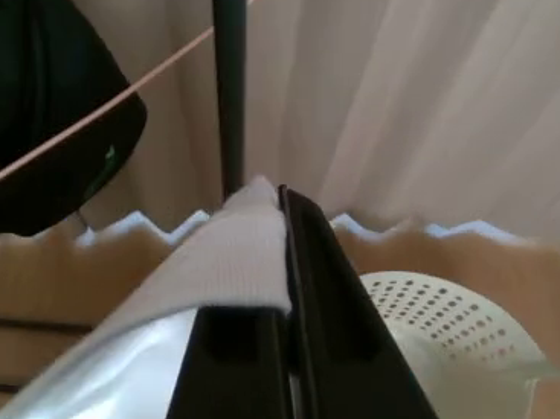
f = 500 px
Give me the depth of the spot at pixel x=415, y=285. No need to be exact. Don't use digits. One thousand sixty-seven millimetres
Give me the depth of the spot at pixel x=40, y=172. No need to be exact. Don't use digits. Five hundred seventy-four millimetres
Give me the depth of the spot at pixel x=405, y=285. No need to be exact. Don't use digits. One thousand seventy millimetres
